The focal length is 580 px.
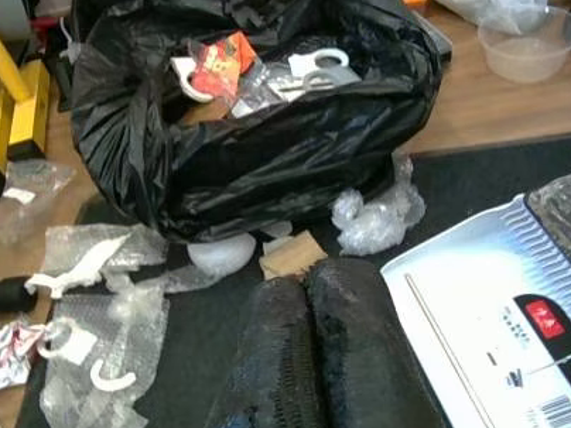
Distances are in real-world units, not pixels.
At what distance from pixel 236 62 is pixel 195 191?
23.2 centimetres

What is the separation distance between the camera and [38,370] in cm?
77.6

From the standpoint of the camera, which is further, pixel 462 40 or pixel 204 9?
pixel 462 40

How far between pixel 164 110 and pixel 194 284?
254mm

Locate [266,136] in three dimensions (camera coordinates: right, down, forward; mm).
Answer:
(-25, -104, 764)

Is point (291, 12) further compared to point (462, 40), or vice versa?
point (462, 40)

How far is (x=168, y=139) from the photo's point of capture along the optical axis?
0.75m

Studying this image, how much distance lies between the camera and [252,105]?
84.7 cm

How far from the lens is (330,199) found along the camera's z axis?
2.582ft

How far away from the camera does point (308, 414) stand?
0.07 meters

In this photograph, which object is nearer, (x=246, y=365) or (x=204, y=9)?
(x=246, y=365)

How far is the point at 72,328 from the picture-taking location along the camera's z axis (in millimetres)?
798

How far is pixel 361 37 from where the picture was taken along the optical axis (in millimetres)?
837

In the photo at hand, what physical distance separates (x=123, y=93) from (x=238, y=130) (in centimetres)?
17.7

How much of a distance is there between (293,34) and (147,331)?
495 mm

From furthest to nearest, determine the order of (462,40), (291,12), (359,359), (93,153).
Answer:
(462,40) → (291,12) → (93,153) → (359,359)

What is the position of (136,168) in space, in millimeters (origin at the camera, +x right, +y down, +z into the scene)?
(-187, -57, 719)

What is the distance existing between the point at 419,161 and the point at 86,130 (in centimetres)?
49.4

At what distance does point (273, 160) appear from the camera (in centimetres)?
78.6

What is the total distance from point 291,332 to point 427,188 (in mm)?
817

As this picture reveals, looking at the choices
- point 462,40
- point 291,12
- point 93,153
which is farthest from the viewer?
point 462,40

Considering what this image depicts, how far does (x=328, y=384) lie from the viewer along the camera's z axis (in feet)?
0.22

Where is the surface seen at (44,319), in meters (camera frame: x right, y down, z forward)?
(-0.350, 0.154, 0.835)
